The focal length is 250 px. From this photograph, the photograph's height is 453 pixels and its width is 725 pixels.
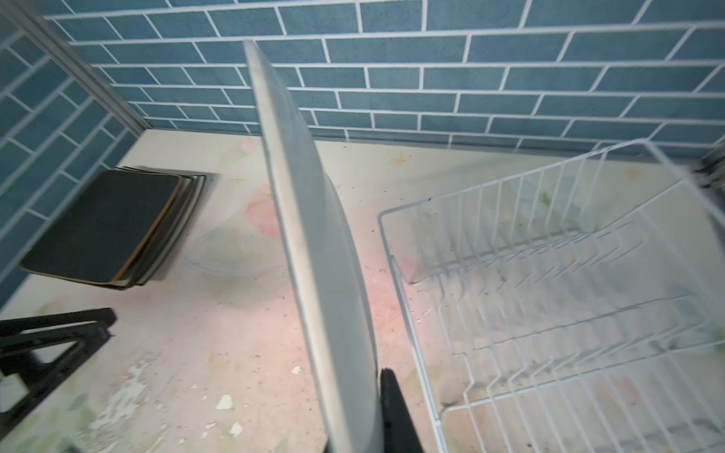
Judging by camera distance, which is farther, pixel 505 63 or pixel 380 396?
pixel 505 63

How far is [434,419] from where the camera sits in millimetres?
293

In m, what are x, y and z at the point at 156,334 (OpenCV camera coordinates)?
(-0.333, 0.142, 0.399)

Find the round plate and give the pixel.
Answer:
(313, 235)

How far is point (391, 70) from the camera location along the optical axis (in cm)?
42.1

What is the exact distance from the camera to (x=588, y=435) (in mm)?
279

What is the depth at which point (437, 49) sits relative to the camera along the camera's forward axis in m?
0.380

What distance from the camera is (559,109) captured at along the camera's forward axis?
0.413m

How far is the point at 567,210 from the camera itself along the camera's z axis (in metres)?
0.402

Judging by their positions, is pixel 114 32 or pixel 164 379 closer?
pixel 164 379

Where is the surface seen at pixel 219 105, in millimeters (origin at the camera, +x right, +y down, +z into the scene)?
(-331, -274, 568)

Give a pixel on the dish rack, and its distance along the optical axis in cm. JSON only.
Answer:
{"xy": [549, 313], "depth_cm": 33.9}

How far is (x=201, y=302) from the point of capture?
0.413 meters

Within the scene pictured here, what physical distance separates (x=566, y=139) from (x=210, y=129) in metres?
0.778

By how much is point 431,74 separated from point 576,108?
0.234m

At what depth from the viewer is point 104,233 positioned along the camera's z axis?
438 mm

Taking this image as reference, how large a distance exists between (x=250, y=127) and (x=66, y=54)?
36.6 cm

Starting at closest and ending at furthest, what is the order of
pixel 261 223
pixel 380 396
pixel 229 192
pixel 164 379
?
pixel 380 396 < pixel 164 379 < pixel 261 223 < pixel 229 192

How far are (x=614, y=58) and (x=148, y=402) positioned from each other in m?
0.773
